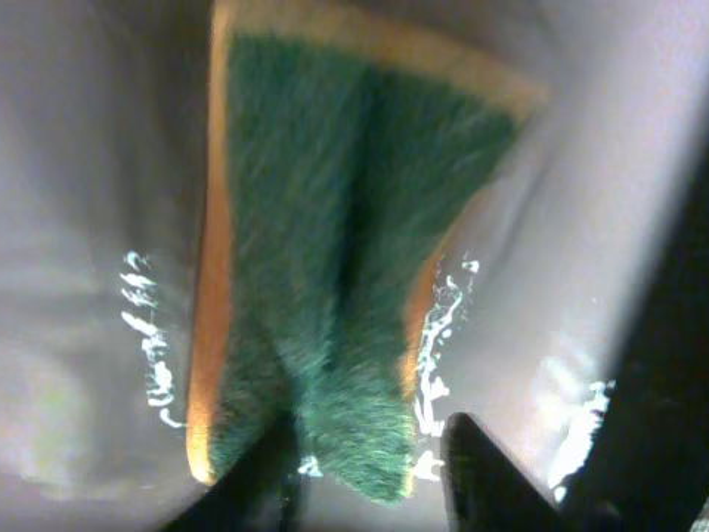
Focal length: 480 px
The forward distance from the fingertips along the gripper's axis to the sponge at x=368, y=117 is 1.2 inches.
